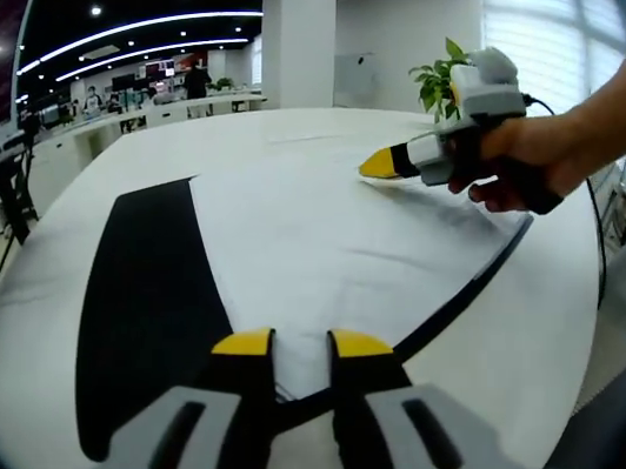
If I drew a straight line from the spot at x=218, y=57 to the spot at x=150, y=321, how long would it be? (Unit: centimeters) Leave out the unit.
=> 733.8
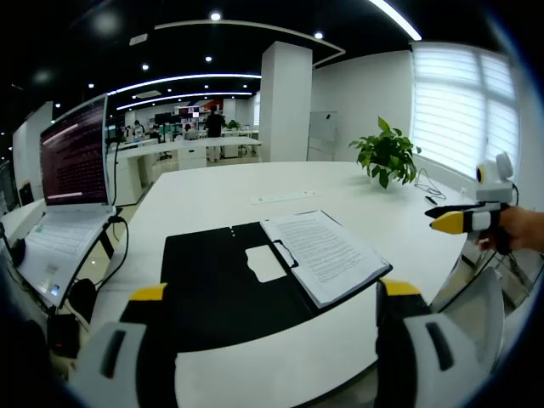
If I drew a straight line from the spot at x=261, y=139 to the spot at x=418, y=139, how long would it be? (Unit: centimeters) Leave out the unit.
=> 262.1
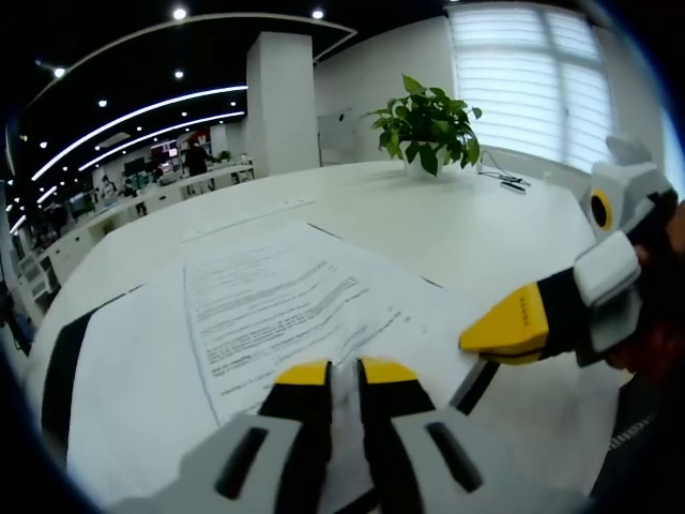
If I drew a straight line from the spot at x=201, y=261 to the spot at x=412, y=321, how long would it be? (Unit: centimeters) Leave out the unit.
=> 24.7
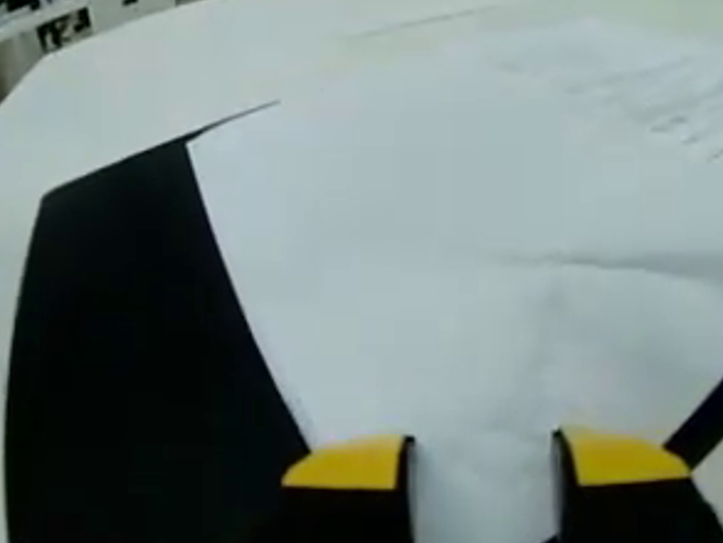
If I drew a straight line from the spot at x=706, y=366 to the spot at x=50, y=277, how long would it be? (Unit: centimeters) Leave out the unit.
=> 27.1
